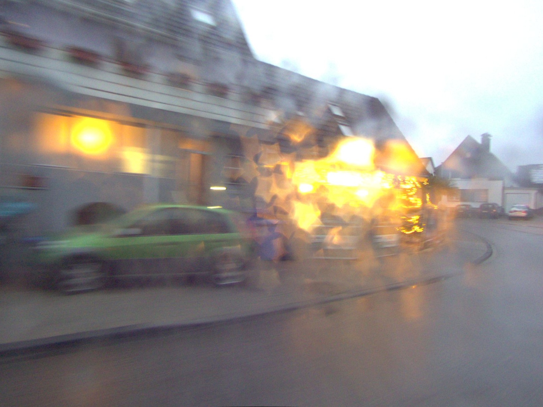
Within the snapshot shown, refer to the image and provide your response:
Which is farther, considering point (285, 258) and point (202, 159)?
point (202, 159)

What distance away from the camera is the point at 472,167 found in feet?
139

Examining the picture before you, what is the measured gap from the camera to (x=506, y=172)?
133 feet

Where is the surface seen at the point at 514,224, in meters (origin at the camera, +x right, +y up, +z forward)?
(24.65, -2.04, 34.76)

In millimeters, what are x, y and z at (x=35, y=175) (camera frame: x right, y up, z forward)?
(-5260, 590, 7266)

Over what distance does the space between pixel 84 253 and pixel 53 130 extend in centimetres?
427

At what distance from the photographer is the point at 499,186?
40370mm

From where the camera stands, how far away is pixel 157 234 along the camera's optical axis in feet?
18.4

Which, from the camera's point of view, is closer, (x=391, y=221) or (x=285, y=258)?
(x=285, y=258)

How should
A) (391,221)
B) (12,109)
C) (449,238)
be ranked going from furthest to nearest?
1. (449,238)
2. (391,221)
3. (12,109)

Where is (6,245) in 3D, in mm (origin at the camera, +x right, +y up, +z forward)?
(-5445, -825, 6686)

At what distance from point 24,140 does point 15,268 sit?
2.79 meters

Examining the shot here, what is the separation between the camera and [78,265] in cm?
506

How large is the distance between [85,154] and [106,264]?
3.99 meters

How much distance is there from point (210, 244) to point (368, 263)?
5.13 meters

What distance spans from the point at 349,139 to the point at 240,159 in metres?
6.51

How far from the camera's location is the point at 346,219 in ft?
30.7

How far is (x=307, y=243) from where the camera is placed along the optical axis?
9.07m

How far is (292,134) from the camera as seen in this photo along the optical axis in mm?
13366

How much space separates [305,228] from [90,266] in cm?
549

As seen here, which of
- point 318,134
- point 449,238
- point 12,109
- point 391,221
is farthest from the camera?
point 449,238

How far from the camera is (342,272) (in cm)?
915

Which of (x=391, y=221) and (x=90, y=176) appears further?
(x=391, y=221)
